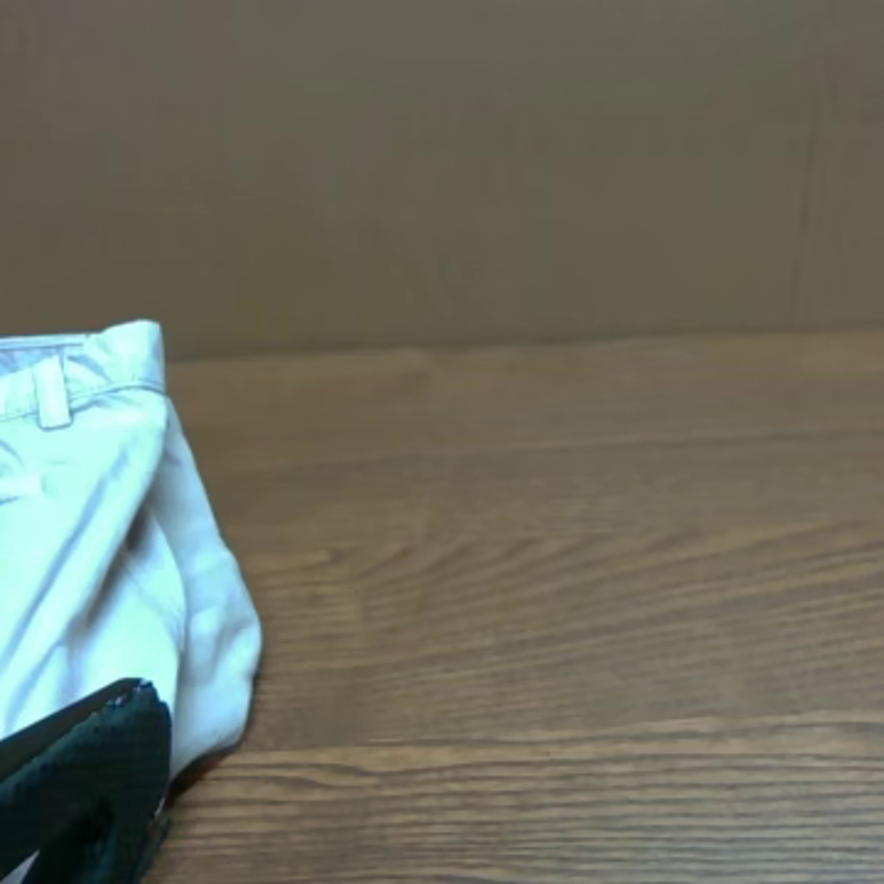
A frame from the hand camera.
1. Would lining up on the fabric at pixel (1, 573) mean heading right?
No.
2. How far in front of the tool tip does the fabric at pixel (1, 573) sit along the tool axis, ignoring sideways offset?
Roughly 15.0 centimeters.
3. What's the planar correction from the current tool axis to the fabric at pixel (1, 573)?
Left by 18.7 centimeters / down by 8.5 centimeters.
